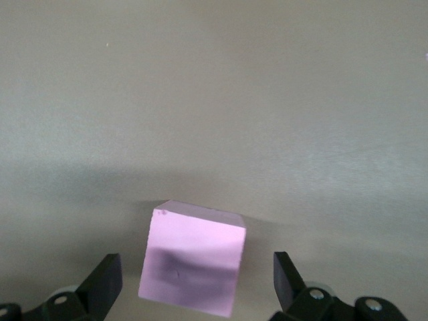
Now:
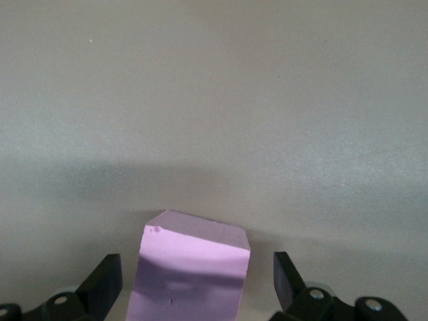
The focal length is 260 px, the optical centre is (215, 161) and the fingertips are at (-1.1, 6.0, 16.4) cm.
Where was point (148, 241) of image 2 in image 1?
[157, 223]
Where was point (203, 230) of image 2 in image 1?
[204, 214]
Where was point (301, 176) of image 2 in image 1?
[294, 170]
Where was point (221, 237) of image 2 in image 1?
[220, 219]
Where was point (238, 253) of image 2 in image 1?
[234, 230]
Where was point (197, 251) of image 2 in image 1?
[199, 231]
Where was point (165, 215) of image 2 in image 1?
[169, 203]
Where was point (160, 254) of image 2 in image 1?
[167, 234]
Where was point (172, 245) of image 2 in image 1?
[177, 226]
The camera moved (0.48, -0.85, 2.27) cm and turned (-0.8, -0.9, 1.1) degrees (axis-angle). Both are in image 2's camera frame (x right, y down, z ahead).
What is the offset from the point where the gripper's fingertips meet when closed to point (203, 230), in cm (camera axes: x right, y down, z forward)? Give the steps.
In image 1: (204, 214)
Lens distortion: small
With the camera's turn undone = (204, 214) rotated by (0.8, 0.9, -1.1) degrees = (209, 210)
Parallax in y = 210 - 230 = -20 px
Pixels from centre = 210 - 161 = 49 px
Depth = (focal length * move down - pixels from centre * move ahead) / parallax = (260 * (-0.85) - 49 * 2.27) / (-20) = (-221 - 111.23) / (-20) = -332.23 / (-20) = 16.6 cm
Right of the camera = (x - centre x) * depth / focal length = (203 - 215) * 16.6 / 260 = -0.8 cm
Down from the camera = (y - centre y) * depth / focal length = (230 - 161) * 16.6 / 260 = 4.4 cm
Offset = (right, down, depth) - fingertips = (-0.8, 4.4, 16.6) - (-1.1, 6.0, 16.4) = (0.3, -1.6, 0.2) cm
Is that point where the fingertips would close? maybe
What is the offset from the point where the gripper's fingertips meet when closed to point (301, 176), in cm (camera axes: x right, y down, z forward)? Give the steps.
In image 1: (294, 170)
Lens distortion: small
With the camera's turn undone = (294, 170) rotated by (0.8, 0.9, -1.1) degrees = (299, 165)
Parallax in y = 165 - 176 = -11 px
Pixels from centre = 165 - 161 = 4 px
Depth = (focal length * move down - pixels from centre * move ahead) / parallax = (260 * (-0.85) - 4 * 2.27) / (-11) = (-221 - 9.08) / (-11) = -230.08 / (-11) = 20.9 cm
Right of the camera = (x - centre x) * depth / focal length = (301 - 215) * 20.9 / 260 = 6.9 cm
Down from the camera = (y - centre y) * depth / focal length = (176 - 161) * 20.9 / 260 = 1.2 cm
Offset = (right, down, depth) - fingertips = (6.9, 1.2, 20.9) - (-1.1, 6.0, 16.4) = (8.0, -4.8, 4.5) cm
Is that point where the fingertips would close? no
